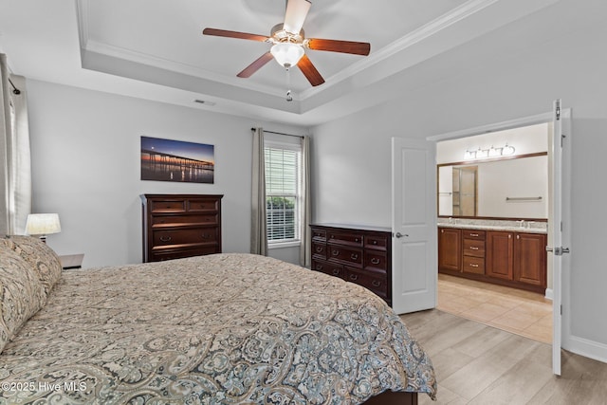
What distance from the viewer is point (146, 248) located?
147 inches

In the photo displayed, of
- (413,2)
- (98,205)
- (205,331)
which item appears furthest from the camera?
(98,205)

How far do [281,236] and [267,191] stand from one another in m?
0.86

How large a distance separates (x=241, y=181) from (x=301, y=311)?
3.83 meters

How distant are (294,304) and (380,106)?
147 inches

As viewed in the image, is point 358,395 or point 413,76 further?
point 413,76

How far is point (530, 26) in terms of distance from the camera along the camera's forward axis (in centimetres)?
254

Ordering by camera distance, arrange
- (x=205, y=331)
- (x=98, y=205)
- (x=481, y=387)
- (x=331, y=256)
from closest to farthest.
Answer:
1. (x=205, y=331)
2. (x=481, y=387)
3. (x=98, y=205)
4. (x=331, y=256)

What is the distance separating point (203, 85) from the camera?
3990 mm

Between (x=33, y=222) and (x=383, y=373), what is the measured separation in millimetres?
3407

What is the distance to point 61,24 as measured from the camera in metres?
2.44

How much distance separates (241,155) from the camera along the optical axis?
16.4 ft

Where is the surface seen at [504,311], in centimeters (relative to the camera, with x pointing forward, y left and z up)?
(365, -239, -130)

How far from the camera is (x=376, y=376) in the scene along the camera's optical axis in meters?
1.41

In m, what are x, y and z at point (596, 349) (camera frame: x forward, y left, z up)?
(2.53, -2.42, -1.22)

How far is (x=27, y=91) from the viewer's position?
344cm

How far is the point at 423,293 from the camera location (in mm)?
3748

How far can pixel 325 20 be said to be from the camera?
2850 mm

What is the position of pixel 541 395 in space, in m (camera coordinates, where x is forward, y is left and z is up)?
(2.05, -1.59, -1.30)

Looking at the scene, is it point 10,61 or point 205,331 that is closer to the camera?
point 205,331

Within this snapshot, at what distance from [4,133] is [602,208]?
4.83m

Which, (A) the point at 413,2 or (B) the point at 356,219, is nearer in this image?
(A) the point at 413,2

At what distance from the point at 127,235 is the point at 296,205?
2.77 m
